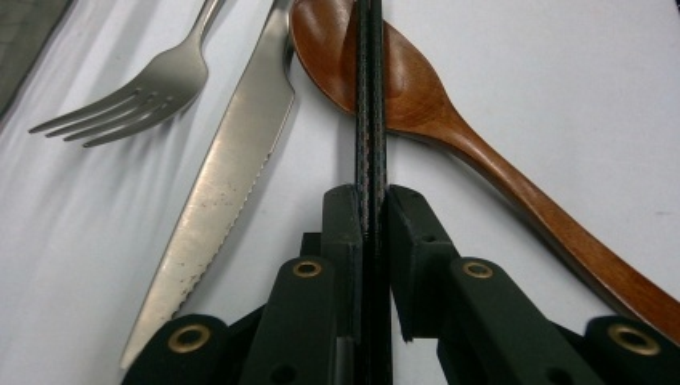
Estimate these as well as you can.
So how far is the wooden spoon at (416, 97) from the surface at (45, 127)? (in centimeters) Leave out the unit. 12.7
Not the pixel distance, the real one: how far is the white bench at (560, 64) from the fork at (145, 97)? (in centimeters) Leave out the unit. 16.7
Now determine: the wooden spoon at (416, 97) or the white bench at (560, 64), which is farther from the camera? white bench
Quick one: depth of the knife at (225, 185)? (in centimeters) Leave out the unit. 11.6
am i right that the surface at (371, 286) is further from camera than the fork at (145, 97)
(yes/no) no
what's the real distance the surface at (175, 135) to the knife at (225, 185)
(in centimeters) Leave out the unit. 2.8
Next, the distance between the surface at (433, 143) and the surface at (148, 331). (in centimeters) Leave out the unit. 10.5
